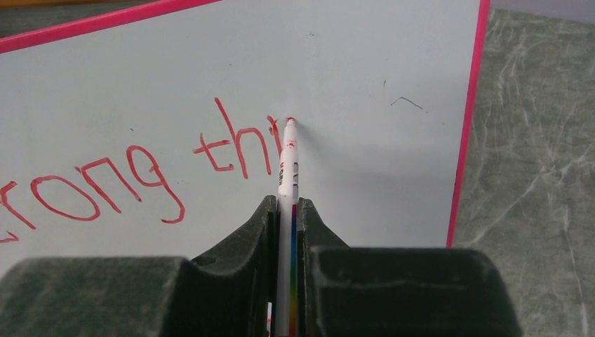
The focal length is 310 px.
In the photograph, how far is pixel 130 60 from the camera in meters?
0.156

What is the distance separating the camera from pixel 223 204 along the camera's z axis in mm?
219

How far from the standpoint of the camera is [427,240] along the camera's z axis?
0.930 ft

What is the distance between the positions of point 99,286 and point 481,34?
21.3 cm

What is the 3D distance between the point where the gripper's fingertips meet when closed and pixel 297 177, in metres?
0.014

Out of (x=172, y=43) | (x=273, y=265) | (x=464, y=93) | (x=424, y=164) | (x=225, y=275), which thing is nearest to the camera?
(x=225, y=275)

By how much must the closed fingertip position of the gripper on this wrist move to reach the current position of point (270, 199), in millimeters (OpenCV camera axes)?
(-10, -3, 2)

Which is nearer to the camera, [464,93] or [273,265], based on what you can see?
[273,265]

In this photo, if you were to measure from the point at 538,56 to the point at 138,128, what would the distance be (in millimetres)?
517

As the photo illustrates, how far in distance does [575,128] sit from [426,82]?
0.350 m

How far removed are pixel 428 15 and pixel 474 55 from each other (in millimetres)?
43

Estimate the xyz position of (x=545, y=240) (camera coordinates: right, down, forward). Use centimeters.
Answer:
(28.9, 8.7, 35.9)

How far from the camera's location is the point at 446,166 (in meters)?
0.231

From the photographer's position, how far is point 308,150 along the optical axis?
7.99 inches

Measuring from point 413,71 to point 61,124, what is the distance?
207 mm

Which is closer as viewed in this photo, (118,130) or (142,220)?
(118,130)

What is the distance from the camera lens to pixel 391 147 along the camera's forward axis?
0.696 ft

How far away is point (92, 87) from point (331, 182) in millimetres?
156

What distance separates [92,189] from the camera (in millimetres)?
197

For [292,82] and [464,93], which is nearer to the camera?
[292,82]

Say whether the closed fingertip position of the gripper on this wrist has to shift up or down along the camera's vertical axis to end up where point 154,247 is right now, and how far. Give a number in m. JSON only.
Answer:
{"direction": "down", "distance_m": 0.043}

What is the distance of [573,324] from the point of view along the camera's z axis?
1.093ft

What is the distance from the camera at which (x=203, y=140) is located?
188 mm

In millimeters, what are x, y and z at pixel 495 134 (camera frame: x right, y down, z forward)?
(254, -43, 398)

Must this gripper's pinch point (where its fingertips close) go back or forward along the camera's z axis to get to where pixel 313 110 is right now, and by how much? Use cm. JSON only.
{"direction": "forward", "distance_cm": 3.8}

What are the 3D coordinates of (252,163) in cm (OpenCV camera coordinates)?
(-3.4, -0.3, 20.3)

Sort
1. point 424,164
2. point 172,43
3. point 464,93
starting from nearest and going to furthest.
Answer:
point 172,43
point 464,93
point 424,164
